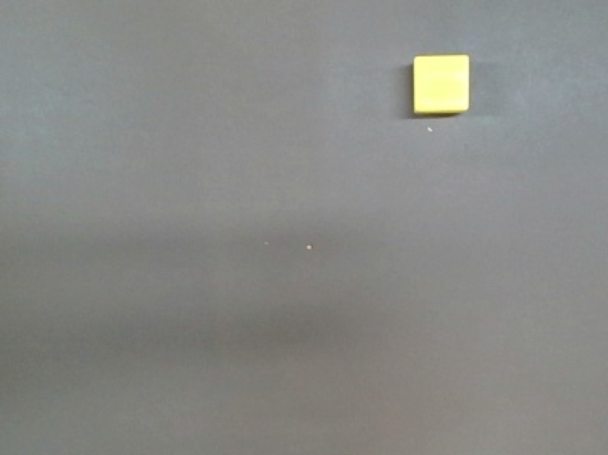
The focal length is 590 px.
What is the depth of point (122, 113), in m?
0.598
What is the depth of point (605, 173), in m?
0.591
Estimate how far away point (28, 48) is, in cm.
58.9
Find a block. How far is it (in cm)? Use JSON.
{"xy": [442, 84], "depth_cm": 54.1}
